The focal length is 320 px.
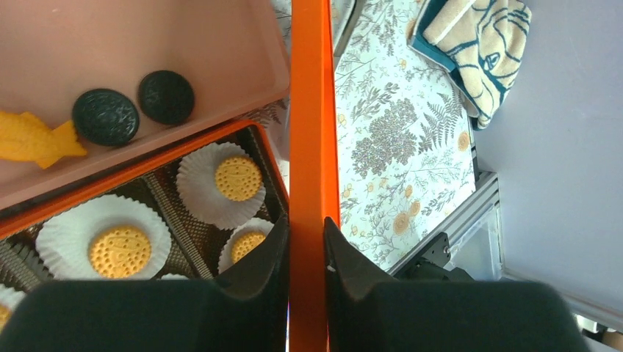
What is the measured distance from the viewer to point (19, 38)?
0.727 feet

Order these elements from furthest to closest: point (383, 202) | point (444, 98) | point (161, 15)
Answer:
point (444, 98) > point (383, 202) > point (161, 15)

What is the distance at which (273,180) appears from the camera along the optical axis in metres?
0.328

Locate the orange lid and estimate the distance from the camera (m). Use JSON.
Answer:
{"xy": [308, 110], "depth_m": 0.139}

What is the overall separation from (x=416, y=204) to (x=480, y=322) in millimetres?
551

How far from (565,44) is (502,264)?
542 millimetres

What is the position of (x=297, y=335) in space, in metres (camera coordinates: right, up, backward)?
(-0.006, -0.058, -0.116)

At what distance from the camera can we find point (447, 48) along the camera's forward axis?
47.9 cm

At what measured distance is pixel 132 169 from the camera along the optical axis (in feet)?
0.820

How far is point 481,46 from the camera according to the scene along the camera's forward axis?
51.6cm

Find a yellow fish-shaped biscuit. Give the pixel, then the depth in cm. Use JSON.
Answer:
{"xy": [33, 137], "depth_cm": 22.2}

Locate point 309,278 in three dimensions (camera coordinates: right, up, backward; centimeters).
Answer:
(-0.1, -3.8, -12.1)

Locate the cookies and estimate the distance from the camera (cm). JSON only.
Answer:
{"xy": [237, 177], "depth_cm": 32.5}

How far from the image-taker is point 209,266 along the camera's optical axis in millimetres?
330

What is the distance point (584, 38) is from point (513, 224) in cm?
41.6

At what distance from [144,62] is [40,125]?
0.090 m

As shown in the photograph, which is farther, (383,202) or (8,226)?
(383,202)

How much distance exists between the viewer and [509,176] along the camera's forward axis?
68.7 cm

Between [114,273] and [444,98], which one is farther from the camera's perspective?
[444,98]

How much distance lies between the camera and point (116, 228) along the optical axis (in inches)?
10.96
